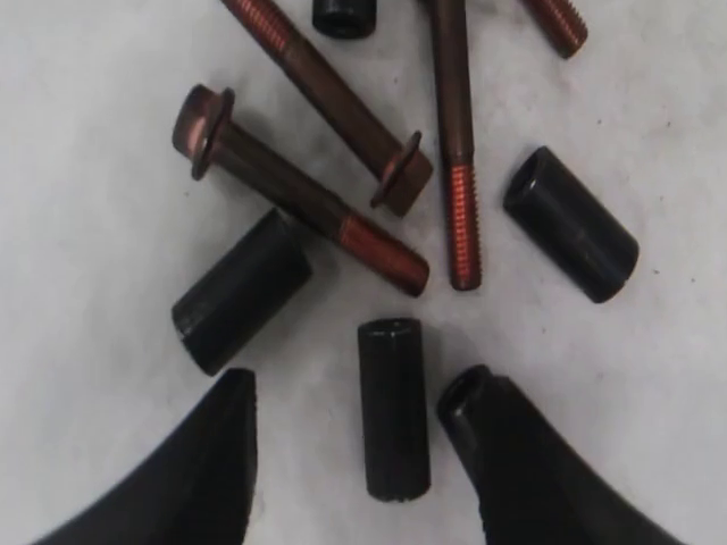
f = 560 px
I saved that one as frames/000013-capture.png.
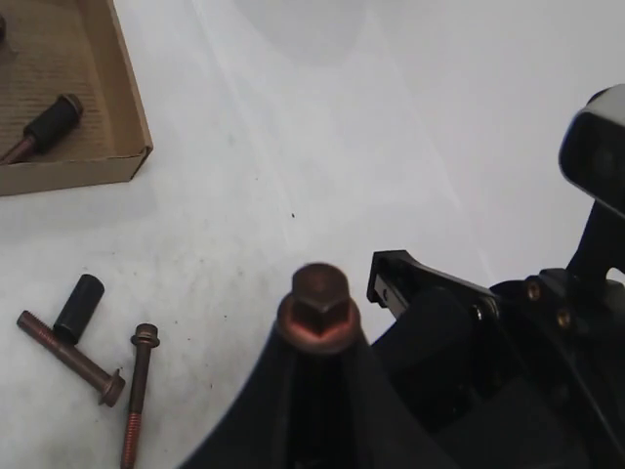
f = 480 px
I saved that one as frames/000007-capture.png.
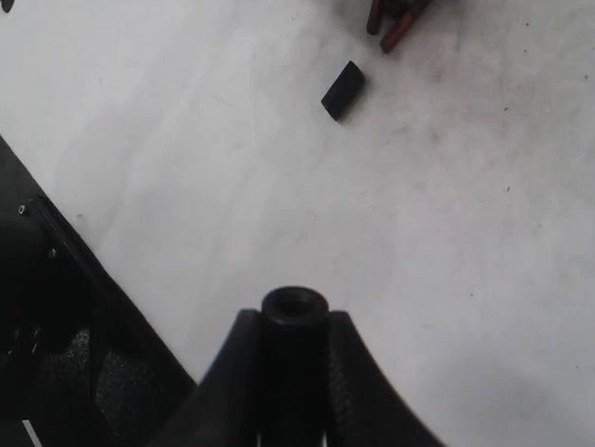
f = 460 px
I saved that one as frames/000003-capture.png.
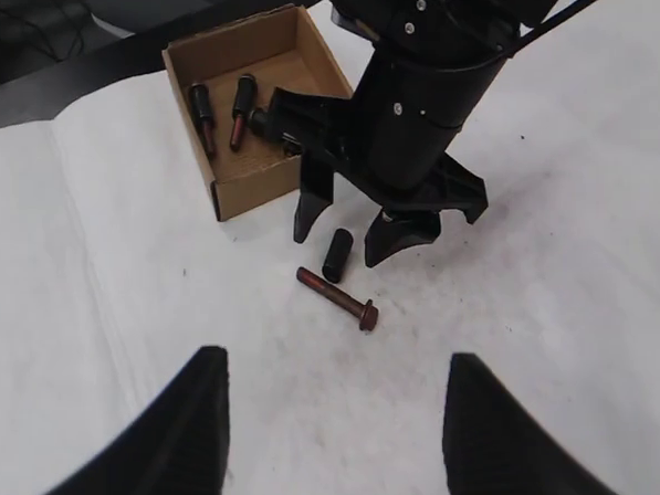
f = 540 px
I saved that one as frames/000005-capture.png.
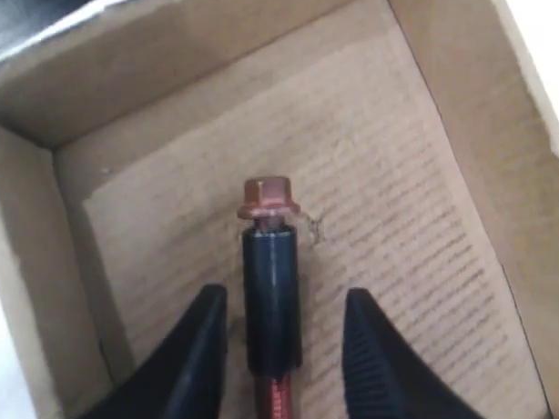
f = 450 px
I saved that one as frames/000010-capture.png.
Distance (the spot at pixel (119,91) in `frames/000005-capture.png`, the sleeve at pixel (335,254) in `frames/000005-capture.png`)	268 millimetres.
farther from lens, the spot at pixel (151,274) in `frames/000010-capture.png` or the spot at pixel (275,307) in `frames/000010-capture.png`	The spot at pixel (151,274) in `frames/000010-capture.png`.
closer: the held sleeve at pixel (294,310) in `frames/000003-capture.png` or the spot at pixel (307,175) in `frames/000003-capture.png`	The held sleeve at pixel (294,310) in `frames/000003-capture.png`.
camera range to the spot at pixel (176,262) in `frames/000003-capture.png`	382 millimetres.
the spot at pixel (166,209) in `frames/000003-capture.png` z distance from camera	393 millimetres.
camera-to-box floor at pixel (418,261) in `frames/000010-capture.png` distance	155 millimetres.
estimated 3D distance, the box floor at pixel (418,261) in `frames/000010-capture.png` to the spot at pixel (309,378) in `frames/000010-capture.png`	53 millimetres.
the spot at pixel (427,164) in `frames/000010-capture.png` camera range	160 millimetres.
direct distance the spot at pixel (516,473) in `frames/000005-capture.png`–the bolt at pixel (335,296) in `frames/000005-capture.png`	305 millimetres.
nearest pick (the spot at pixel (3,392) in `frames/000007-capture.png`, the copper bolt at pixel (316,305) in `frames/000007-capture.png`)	The copper bolt at pixel (316,305) in `frames/000007-capture.png`.
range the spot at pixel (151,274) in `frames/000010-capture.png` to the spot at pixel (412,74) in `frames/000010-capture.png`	114 millimetres.
